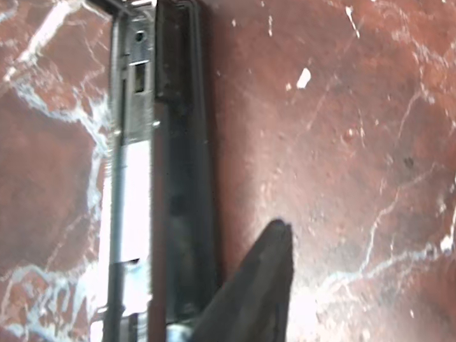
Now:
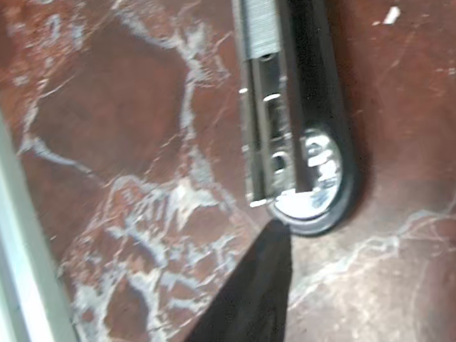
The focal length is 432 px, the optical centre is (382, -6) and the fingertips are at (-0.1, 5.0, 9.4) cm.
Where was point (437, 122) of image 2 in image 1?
[349, 183]
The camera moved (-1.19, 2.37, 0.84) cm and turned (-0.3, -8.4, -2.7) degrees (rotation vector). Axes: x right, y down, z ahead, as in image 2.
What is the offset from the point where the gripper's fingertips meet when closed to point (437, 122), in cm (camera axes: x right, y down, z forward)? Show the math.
In image 1: (349, 183)
Lens distortion: small, but non-square pixels can throw off triangulation
Depth ≈ 16.1 cm
Right of the camera ≈ 2.1 cm
Down from the camera ≈ 4.5 cm
Offset = (right, down, depth) - fingertips = (2.1, 4.5, 16.1) - (-0.1, 5.0, 9.4) = (2.2, -0.5, 6.7) cm
Between the fingers? no
